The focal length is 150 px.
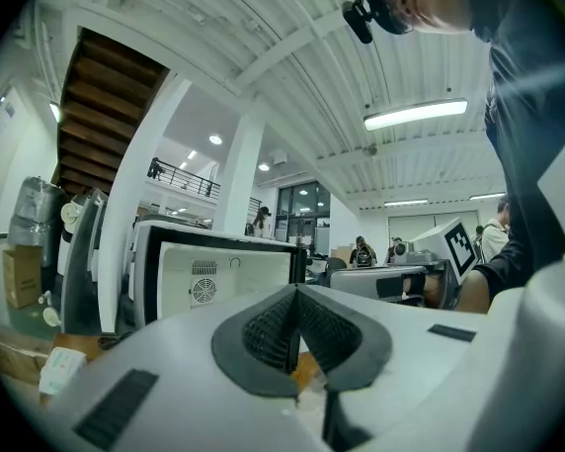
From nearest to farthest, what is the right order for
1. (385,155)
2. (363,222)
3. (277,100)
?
(277,100), (385,155), (363,222)

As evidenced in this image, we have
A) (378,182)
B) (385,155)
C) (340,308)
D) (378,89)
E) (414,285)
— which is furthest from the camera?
(378,182)

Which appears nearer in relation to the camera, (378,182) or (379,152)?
(379,152)

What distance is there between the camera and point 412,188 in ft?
10.214

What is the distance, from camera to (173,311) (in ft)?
1.233

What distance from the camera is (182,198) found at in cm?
477.9

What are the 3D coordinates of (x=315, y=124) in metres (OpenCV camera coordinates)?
(0.470, -1.482, 1.852)

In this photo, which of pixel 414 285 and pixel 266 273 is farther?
pixel 266 273

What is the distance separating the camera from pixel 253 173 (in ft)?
4.628

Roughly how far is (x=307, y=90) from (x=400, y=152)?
171.9 cm

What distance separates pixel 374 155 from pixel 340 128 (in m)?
0.650

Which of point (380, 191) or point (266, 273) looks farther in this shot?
point (380, 191)

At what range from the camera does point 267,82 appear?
4.134 ft

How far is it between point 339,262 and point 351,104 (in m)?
1.896

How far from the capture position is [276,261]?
1.719 feet

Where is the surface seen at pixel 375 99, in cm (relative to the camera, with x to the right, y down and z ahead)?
(109.1, -148.5, 120.6)

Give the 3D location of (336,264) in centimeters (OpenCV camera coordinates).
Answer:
(53.9, 39.7, 143.8)

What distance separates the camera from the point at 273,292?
0.099 meters

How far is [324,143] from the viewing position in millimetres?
2277

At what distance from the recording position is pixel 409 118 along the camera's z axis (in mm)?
1016

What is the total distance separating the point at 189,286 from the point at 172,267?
8.3 centimetres

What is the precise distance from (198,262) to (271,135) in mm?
1992

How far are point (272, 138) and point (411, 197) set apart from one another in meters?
4.100
